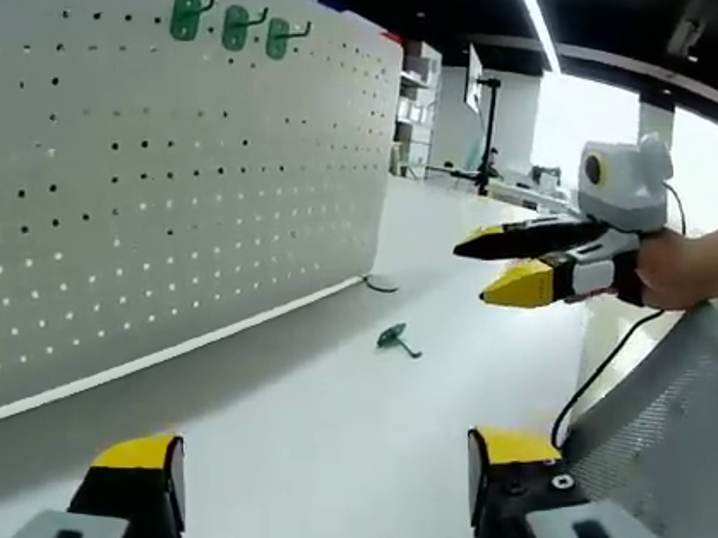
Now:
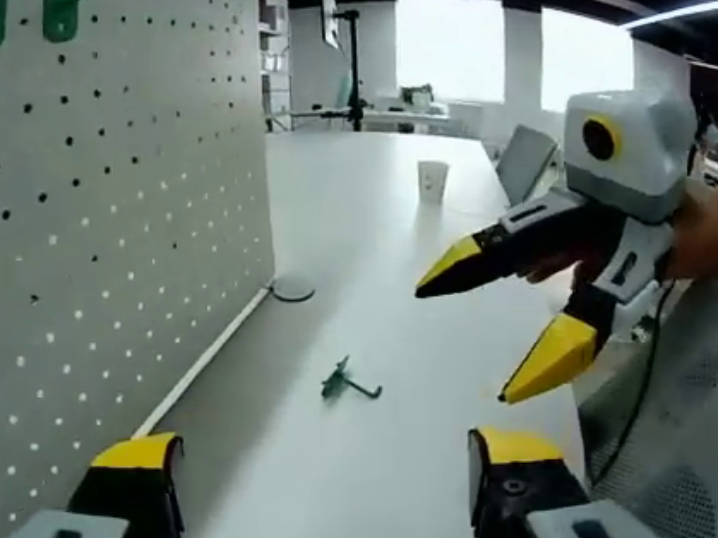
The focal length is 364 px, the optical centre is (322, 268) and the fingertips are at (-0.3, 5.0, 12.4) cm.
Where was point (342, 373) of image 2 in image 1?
[398, 334]
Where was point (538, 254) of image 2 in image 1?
[547, 248]
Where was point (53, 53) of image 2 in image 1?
[226, 56]
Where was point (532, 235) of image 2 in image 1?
[542, 231]
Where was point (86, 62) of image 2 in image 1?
[246, 69]
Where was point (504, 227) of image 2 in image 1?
[525, 224]
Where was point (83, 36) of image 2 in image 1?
[247, 50]
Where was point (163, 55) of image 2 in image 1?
[315, 82]
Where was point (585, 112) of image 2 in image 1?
[588, 150]
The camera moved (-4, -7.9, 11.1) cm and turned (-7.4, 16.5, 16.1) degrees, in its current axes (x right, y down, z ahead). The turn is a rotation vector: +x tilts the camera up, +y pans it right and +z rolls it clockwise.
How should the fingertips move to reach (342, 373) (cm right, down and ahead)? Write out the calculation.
Match in image 1: (398, 334)
Lens distortion: small
With the camera's turn undone = (398, 334) rotated by (7.4, -16.5, -16.1) degrees = (301, 277)
Disparity in y = 277 − 373 = -96 px
Pixels from centre = 277 − 268 = 9 px
Depth = (focal length × move down − pixels from centre × move ahead) ÷ disparity = (364 × (-7.9) − 9 × 11.1) ÷ (-96) = (-2875.6 − 99.9) ÷ (-96) = -2975.5 ÷ (-96) = 31.0 cm
Right of the camera ≈ 1.8 cm
Down from the camera ≈ 9.2 cm
Offset = (right, down, depth) − fingertips = (1.8, 9.2, 31.0) − (-0.3, 5.0, 12.4) = (2.1, 4.2, 18.6) cm
Would the fingertips close on that exact spot? no
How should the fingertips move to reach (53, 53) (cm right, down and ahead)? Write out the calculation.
Match in image 1: (226, 56)
Lens distortion: too large to triangulate
Depth by eye ≈ 13.4 cm
Right of the camera ≈ -15.0 cm
Down from the camera ≈ -12.0 cm
Offset = (right, down, depth) − fingertips = (-15.0, -12.0, 13.4) − (-0.3, 5.0, 12.4) = (-14.7, -17.0, 1.0) cm
Would the fingertips close on that exact spot? no
